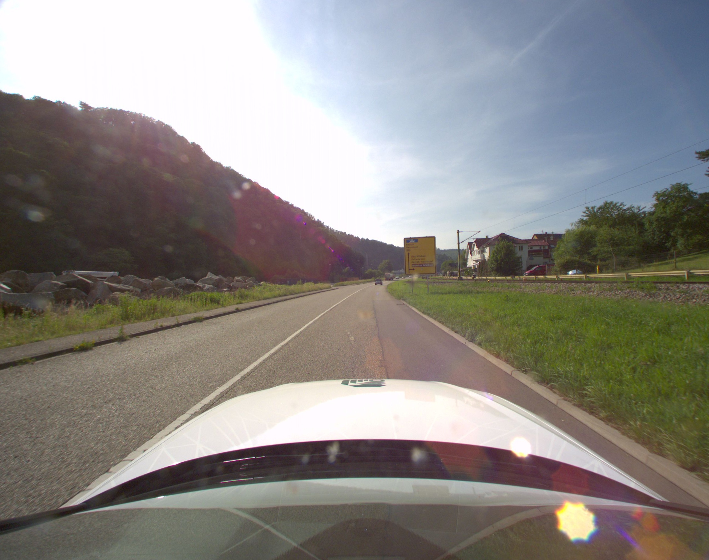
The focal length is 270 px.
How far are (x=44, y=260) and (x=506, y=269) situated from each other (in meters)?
98.6

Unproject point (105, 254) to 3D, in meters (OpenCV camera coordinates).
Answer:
(-66.79, -6.18, 69.84)

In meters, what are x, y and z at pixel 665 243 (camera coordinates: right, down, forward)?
(42.21, -4.73, 36.57)

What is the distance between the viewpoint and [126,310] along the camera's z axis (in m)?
9.98

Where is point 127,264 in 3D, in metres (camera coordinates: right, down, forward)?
(-67.59, -4.00, 77.30)

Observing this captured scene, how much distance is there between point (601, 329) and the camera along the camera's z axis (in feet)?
16.7

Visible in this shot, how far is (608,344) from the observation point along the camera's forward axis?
173 inches

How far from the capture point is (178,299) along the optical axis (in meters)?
14.2

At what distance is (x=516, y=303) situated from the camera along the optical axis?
934 centimetres

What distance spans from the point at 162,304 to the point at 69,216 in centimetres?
9267

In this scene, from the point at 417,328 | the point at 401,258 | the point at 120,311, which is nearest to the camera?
the point at 417,328

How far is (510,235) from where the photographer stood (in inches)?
2899

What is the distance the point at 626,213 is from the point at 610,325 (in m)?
60.4

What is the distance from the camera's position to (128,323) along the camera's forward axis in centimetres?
886

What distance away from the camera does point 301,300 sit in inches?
806

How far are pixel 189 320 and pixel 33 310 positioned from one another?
4.69 metres

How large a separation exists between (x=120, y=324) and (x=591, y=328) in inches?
497

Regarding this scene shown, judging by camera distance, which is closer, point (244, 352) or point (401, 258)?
point (244, 352)

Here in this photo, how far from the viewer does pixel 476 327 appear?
684 cm

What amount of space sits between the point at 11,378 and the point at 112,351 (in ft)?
5.19

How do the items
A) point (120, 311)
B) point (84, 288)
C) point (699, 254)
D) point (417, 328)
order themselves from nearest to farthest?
point (417, 328) → point (120, 311) → point (84, 288) → point (699, 254)

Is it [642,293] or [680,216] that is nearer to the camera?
[642,293]

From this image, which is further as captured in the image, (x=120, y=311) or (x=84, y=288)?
(x=84, y=288)
